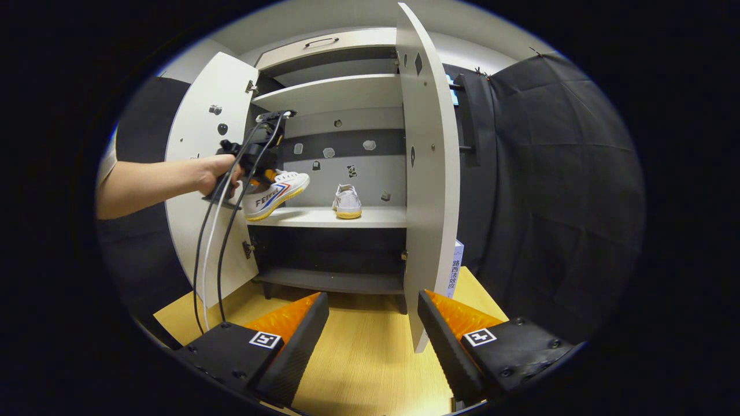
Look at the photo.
The distance from the camera to the surface at <338, 337> is 381 mm.
The surface at <296, 130> is at a depth of 660 mm.
The vector from the surface at <296, 130> to the surface at <337, 169> has a length of 274 mm.
From the camera's viewpoint, the closer of the surface at <337, 169> and the surface at <354, 192> is the surface at <354, 192>.
From where the picture was taken, the surface at <432, 230> is about 196 mm away.
